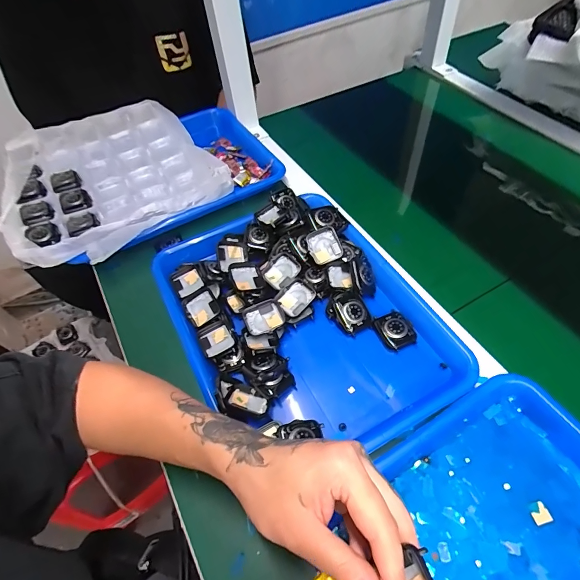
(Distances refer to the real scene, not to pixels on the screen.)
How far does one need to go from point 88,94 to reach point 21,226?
34.74 inches

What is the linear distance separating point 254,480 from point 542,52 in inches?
28.28

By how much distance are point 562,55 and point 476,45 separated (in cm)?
26.6

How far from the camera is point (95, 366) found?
1.094 feet

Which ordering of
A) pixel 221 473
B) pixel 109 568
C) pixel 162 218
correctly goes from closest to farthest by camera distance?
pixel 221 473, pixel 109 568, pixel 162 218

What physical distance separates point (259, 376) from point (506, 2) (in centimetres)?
196.4

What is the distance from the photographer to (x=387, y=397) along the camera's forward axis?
34.3cm

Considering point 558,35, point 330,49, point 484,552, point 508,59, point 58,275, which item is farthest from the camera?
point 330,49

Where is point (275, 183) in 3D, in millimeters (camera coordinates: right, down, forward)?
(-19, -154, 543)

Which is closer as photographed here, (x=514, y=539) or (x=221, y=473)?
(x=221, y=473)

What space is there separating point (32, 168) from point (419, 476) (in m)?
0.672

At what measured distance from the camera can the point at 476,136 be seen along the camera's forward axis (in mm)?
737

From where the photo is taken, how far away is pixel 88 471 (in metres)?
0.666

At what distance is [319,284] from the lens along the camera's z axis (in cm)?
41.5

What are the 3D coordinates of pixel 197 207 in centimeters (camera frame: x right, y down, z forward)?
(-12.4, -10.9, 50.2)

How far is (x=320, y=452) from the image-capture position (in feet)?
0.655

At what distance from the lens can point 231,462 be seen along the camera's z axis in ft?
0.746

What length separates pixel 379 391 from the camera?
348 mm

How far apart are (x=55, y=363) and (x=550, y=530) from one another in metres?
0.441

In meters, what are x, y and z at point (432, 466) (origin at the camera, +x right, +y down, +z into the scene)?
(0.128, 0.159, 0.293)

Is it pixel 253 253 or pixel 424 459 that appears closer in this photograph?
pixel 424 459

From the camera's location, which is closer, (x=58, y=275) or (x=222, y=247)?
(x=222, y=247)

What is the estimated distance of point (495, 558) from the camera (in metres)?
0.249
